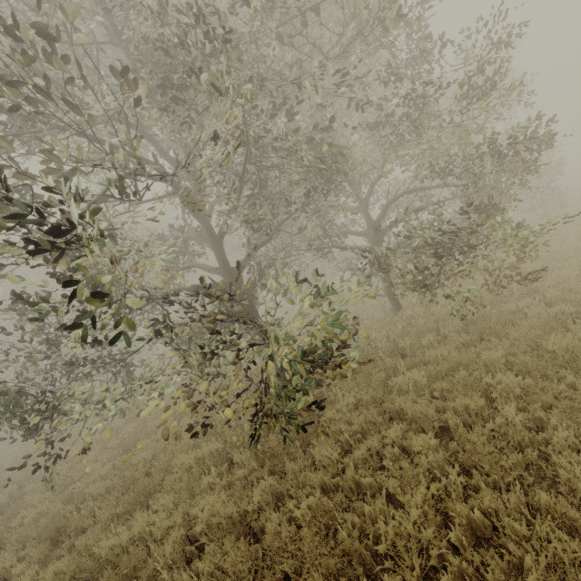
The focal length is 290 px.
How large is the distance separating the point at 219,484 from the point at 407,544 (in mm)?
4075

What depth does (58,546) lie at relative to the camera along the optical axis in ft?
22.2

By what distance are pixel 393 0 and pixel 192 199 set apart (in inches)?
265

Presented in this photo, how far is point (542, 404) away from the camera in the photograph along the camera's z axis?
15.7 feet

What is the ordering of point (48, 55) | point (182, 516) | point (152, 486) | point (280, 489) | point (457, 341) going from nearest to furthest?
point (48, 55) < point (280, 489) < point (182, 516) < point (152, 486) < point (457, 341)

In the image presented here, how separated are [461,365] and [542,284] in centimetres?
464

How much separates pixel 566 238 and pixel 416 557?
14.9 metres

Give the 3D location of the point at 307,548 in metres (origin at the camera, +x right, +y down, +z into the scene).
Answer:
(0.21, 3.25, 3.66)

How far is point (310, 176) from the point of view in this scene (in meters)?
8.18

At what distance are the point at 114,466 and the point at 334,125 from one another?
504 inches

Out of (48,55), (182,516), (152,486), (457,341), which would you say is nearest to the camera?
(48,55)

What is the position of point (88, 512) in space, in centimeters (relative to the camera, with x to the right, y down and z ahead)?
(-508, 558, 730)

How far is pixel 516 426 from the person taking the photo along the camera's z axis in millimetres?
4285

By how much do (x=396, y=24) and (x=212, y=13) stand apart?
4189 millimetres

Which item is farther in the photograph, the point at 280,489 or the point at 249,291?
the point at 249,291

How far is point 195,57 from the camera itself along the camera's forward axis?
15.5 ft

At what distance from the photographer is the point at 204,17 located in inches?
159

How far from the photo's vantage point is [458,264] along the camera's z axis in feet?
25.6

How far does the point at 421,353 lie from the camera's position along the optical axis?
7988 mm

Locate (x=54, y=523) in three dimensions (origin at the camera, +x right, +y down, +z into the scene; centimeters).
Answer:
(-584, 577, 720)

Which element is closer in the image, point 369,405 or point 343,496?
point 343,496

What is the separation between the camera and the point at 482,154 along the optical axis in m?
7.25

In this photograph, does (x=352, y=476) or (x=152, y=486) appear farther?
(x=152, y=486)
